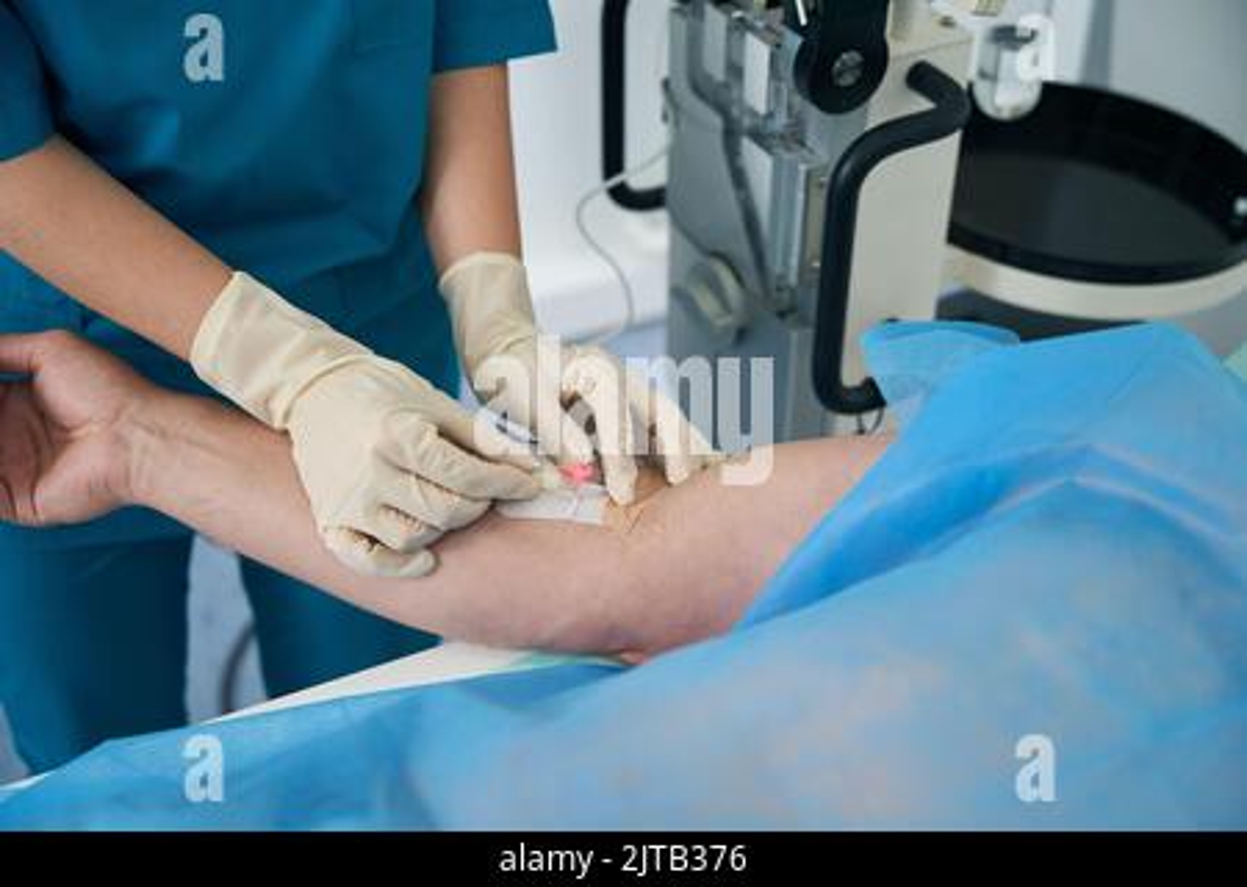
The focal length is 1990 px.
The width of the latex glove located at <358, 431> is 82 millimeters.
